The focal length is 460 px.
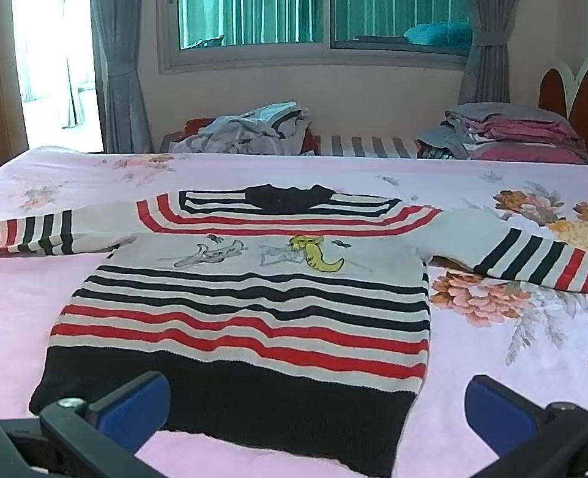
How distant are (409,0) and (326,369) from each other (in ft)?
8.006

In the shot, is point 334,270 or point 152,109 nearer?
point 334,270

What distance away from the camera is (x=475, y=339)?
0.447m

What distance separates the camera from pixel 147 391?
116 millimetres

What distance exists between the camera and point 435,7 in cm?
226.7

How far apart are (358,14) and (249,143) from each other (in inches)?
44.50

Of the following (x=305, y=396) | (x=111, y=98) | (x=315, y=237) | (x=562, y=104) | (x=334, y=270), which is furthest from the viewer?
(x=111, y=98)

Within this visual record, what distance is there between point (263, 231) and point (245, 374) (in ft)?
1.025

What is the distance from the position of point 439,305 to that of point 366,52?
195.6cm

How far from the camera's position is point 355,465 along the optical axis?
1.033 feet

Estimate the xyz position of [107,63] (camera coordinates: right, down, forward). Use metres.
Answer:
(-0.975, -0.917, 2.108)

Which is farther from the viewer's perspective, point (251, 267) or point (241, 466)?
point (251, 267)

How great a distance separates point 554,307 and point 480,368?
16.4 cm

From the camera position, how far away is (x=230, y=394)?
0.386 metres

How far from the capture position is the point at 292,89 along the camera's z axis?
7.339 feet

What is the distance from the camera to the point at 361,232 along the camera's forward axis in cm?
66.6

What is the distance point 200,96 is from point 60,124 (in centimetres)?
230.9

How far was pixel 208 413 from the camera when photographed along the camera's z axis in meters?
0.368

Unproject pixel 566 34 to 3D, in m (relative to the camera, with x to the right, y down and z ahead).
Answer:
(1.352, -1.069, 1.836)

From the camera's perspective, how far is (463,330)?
0.464 meters

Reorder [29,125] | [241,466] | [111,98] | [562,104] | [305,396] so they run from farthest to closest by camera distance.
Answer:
[29,125]
[111,98]
[562,104]
[305,396]
[241,466]

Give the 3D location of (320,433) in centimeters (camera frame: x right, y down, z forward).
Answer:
(2.1, 15.8, 34.6)

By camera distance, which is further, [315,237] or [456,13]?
[456,13]
